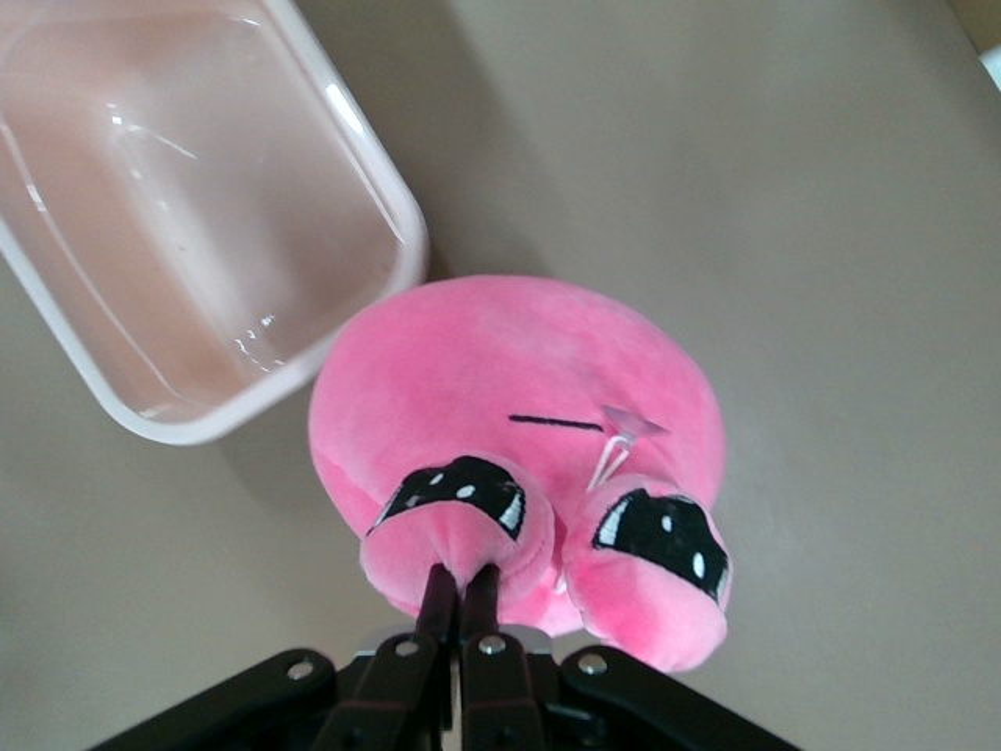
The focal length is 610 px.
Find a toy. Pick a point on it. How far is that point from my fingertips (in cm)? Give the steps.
Where the fingertips would meet: pixel (464, 598), depth ≈ 16.4 cm
Toy: pixel (512, 423), depth ≈ 20.6 cm
Forward = object depth - fingertip depth = 20.6 - 16.4 = 4.2 cm
Right of the fingertips ≈ 1.3 cm
Down from the fingertips ≈ -4.4 cm
Distance = sqrt(forward^2 + right^2 + down^2) = sqrt(4.2^2 + 1.3^2 + (-4.4)^2) = 6.2 cm
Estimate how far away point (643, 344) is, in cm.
24.2
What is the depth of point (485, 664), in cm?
11.1
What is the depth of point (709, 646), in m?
0.175
